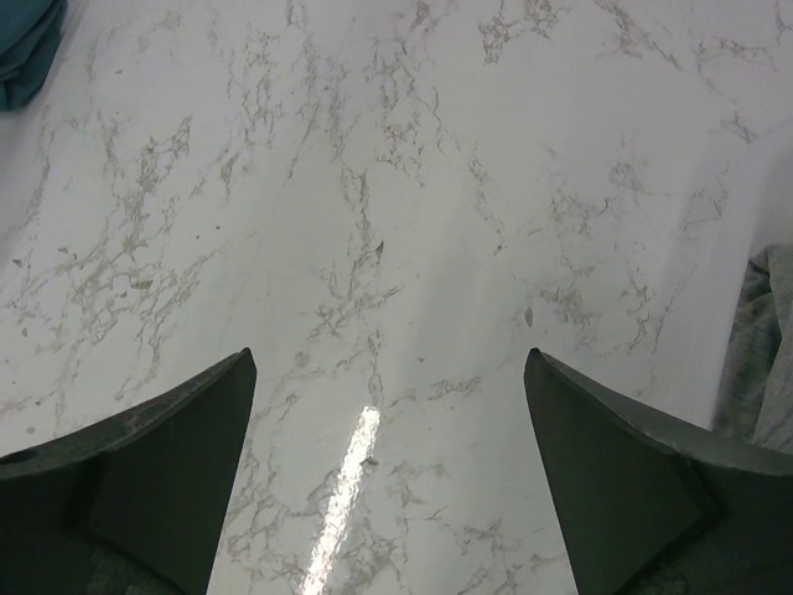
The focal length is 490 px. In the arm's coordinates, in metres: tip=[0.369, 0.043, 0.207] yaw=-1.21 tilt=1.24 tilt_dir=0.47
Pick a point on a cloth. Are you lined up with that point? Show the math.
Cloth: at (766, 403)
Where the gripper would land if lowered vertically: (477, 426)
Offset right in the image ≈ 0.128 m
Offset up in the image ≈ -0.006 m (measured in the arm's xy plane; from this camera angle, the point appears above the landing spot)
Image right, in the arm's axes = (cos(yaw), sin(yaw)) = (cos(-1.21), sin(-1.21)) = (0.353, -0.936)
Image up, in the arm's axes = (-sin(yaw), cos(yaw)) = (0.936, 0.353)
Move = offset right × image right + offset up × image up = 0.128 × (0.353, -0.936) + (-0.006) × (0.936, 0.353) = (0.040, -0.122) m
Target = tip + move = (0.369, 0.043) + (0.040, -0.122) = (0.409, -0.079) m
Distance to move = √(0.040² + (-0.122)²) = 0.128 m
Lined up (within 0.02 m)? 0.128 ≥ 0.02, so no
